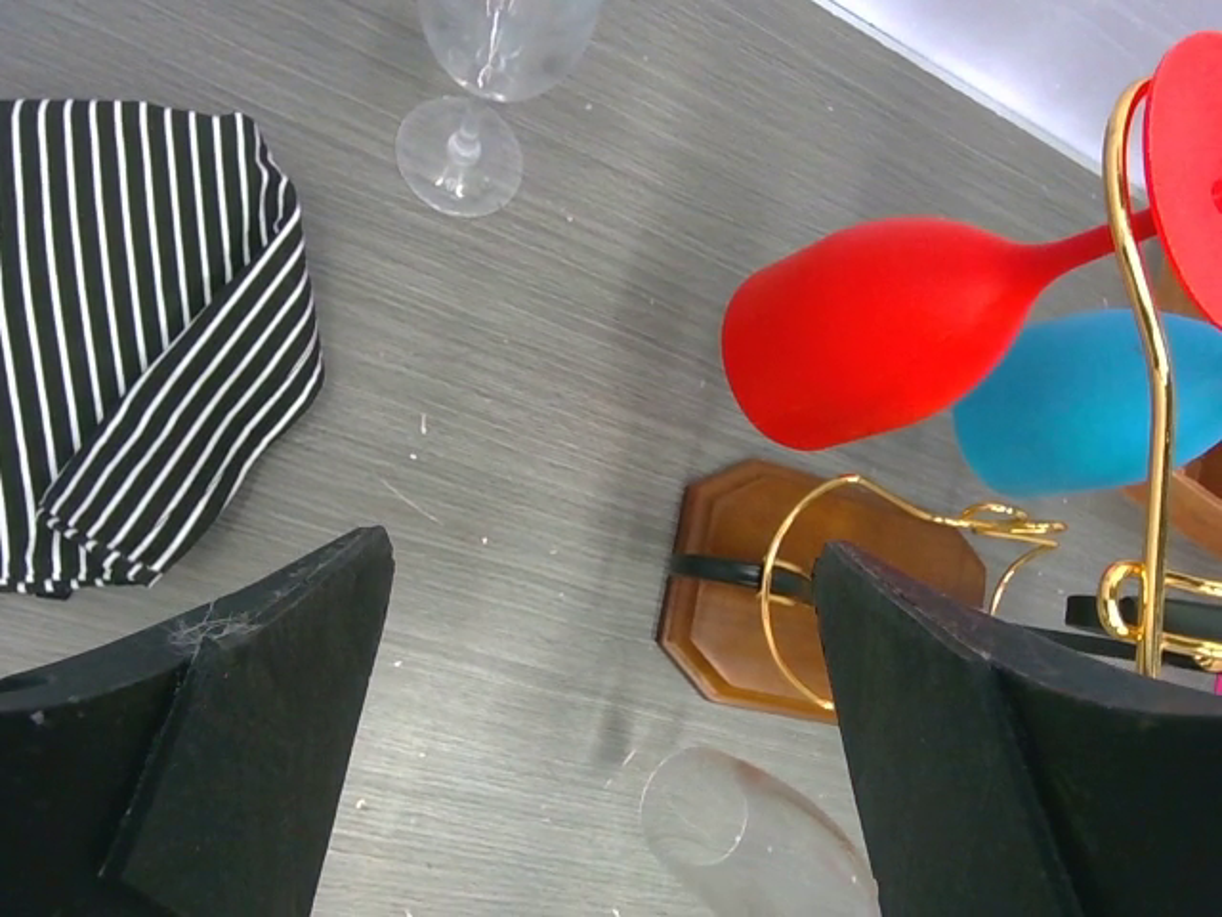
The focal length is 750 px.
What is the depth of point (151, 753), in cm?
7.1
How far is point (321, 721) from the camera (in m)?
0.11
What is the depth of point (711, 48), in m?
0.47
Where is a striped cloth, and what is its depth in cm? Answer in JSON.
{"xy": [159, 333], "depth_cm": 32.5}
